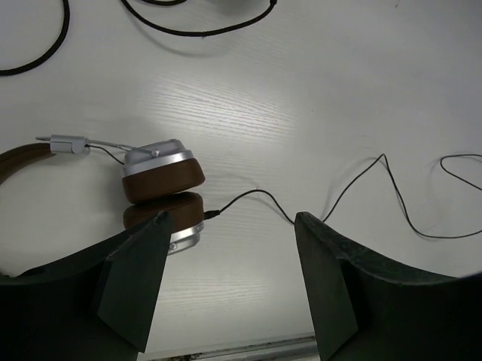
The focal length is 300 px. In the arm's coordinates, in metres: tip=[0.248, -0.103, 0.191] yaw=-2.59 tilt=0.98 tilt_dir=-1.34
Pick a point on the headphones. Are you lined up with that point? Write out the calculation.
Headphones: at (163, 177)
Spot straight below the gripper: (180, 206)
Offset right in the picture ≈ -0.014 m
Offset up in the picture ≈ 0.025 m
Picture right, in the arm's axes = (cos(yaw), sin(yaw)) = (cos(-2.59), sin(-2.59)) = (-0.852, -0.524)
Picture up, in the arm's axes = (-sin(yaw), cos(yaw)) = (0.524, -0.852)
Move = offset right × picture right + offset up × picture up = -0.014 × (-0.852, -0.524) + 0.025 × (0.524, -0.852) = (0.025, -0.014) m
Goal = tip + move = (0.248, -0.103) + (0.025, -0.014) = (0.273, -0.117) m
Distance to move = √(0.025² + (-0.014)²) = 0.029 m
Lined up (within 0.02 m)? 0.029 ≥ 0.02, so no
